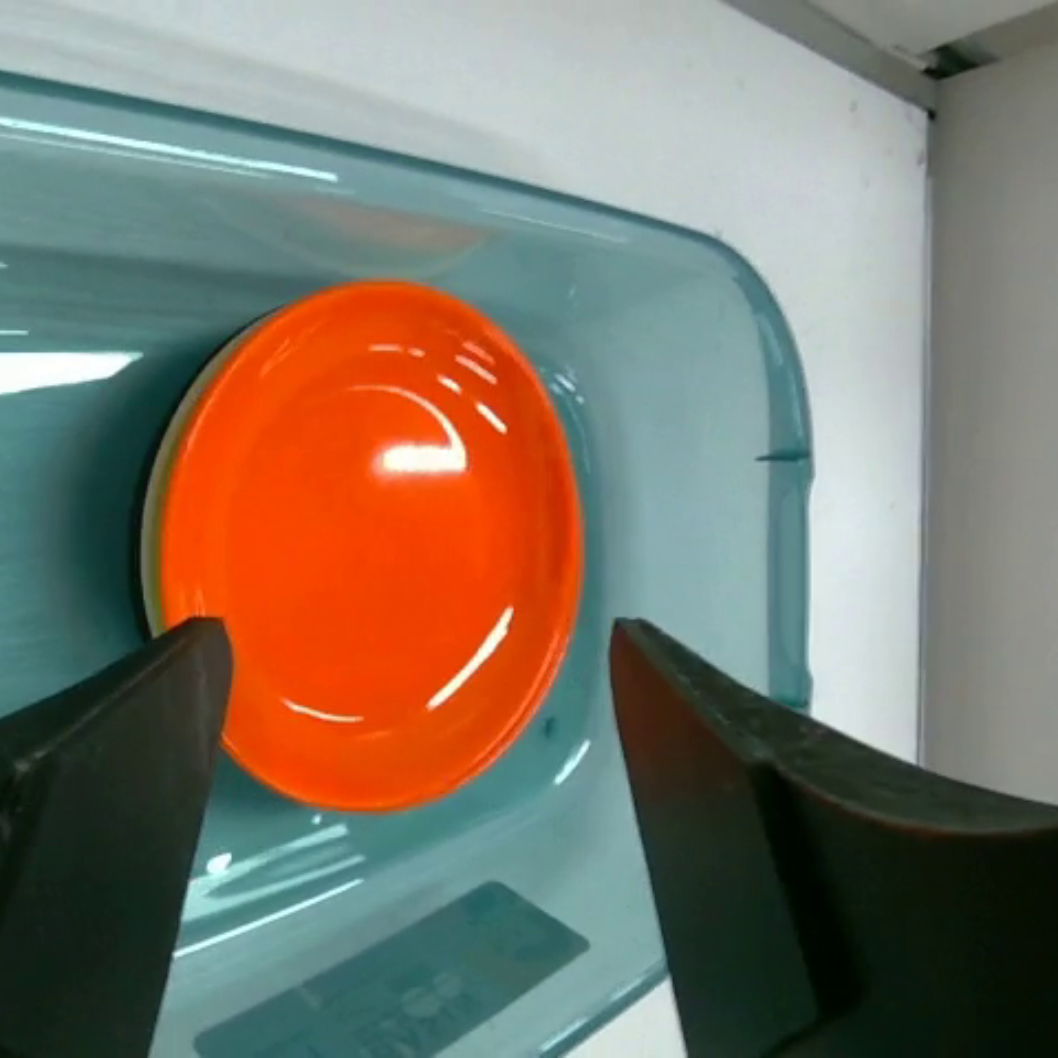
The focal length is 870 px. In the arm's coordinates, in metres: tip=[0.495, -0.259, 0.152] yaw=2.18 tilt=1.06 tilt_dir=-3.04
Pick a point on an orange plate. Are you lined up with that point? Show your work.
Orange plate: pixel (362, 486)
Going straight down, the gripper lands at: (190, 601)
Offset right in the image ≈ 0.054 m
Offset up in the image ≈ 0.030 m
Image right, in the arm's axes = (cos(yaw), sin(yaw)) = (cos(2.18), sin(2.18)) = (-0.572, 0.820)
Image up, in the arm's axes = (-sin(yaw), cos(yaw)) = (-0.820, -0.572)
Move = offset right × image right + offset up × image up = 0.054 × (-0.572, 0.820) + 0.030 × (-0.820, -0.572) = (-0.055, 0.027) m
Target = tip + move = (0.495, -0.259) + (-0.055, 0.027) = (0.440, -0.232) m
Length of the move = √((-0.055)² + 0.027²) = 0.061 m
Lined up (within 0.02 m)? 0.061 ≥ 0.02, so no
